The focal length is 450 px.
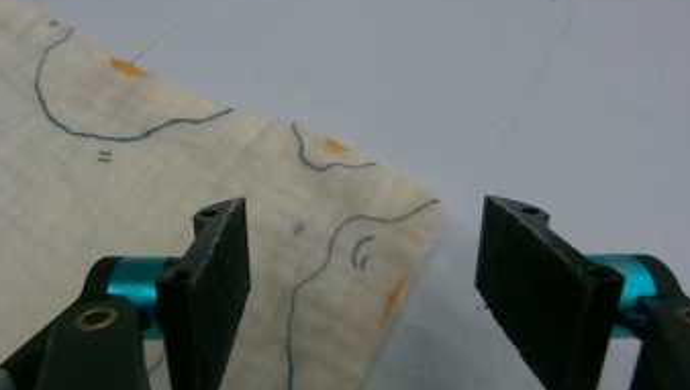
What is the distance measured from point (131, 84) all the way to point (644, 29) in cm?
20.1

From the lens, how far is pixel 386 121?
0.155 metres

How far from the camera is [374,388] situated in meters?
0.107

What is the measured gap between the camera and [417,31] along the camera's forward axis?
182 mm

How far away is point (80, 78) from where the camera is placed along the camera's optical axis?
6.36 inches

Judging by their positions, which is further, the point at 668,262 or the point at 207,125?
the point at 207,125

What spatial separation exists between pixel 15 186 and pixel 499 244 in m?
0.143

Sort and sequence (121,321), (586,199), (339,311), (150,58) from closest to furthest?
(121,321) < (339,311) < (586,199) < (150,58)

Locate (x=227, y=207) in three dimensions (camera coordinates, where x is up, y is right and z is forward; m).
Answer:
(-0.003, -0.025, 0.094)

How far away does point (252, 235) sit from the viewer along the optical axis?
5.06 inches

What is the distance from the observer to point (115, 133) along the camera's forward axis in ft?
0.484

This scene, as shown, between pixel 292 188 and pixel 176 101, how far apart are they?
5.7 cm

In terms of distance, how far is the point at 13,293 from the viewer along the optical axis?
0.379 ft

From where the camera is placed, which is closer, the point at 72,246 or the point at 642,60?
the point at 72,246

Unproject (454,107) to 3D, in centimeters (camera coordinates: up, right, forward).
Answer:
(3.1, 3.8, 16.0)

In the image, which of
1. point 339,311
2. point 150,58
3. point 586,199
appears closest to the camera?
point 339,311

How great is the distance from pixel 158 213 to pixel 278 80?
0.066 meters

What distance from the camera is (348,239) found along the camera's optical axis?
12.9 centimetres

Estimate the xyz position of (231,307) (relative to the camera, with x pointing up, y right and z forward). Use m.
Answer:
(-0.021, -0.022, 0.082)

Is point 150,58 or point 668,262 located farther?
point 150,58

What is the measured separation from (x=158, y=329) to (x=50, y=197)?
9.1 centimetres

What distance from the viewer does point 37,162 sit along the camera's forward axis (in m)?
0.140

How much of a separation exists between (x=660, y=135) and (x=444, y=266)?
93 mm
